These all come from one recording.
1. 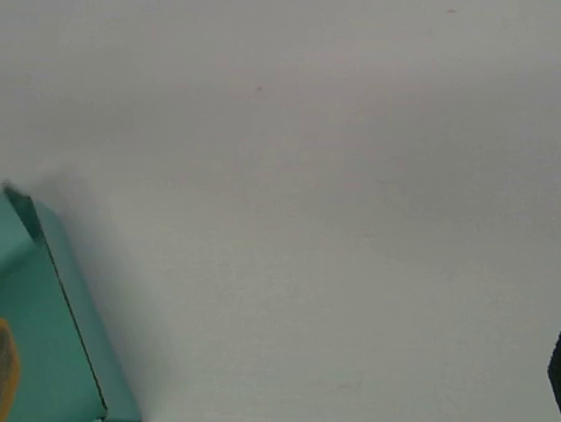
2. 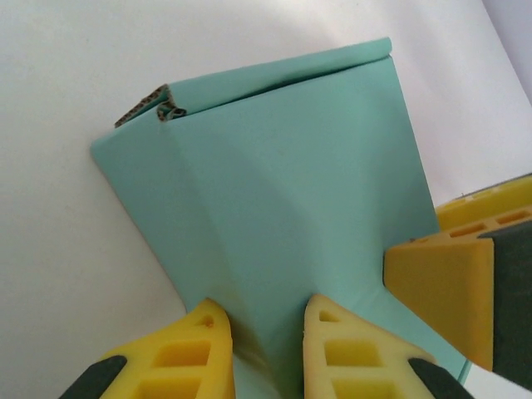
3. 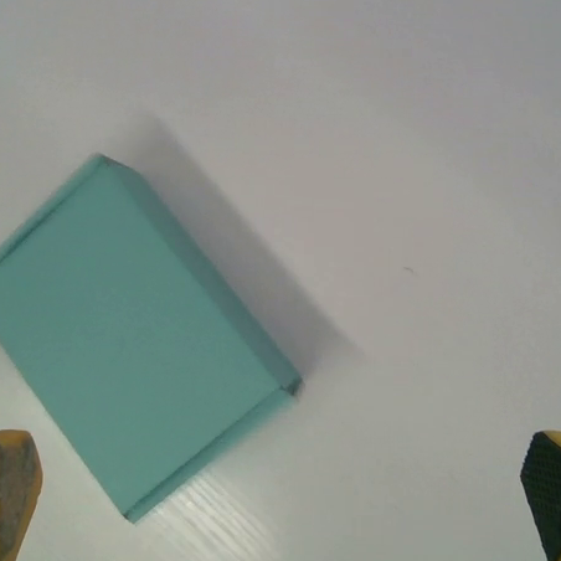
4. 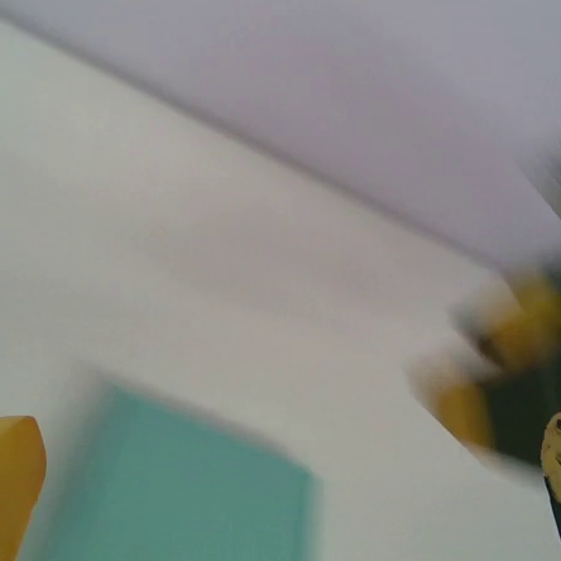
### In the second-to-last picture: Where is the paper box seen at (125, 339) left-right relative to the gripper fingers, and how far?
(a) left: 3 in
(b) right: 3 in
(a) left: 3 in

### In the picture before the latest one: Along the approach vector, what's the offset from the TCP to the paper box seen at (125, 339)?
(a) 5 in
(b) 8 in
(a) 5 in

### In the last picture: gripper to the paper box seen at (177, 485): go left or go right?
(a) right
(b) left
(b) left

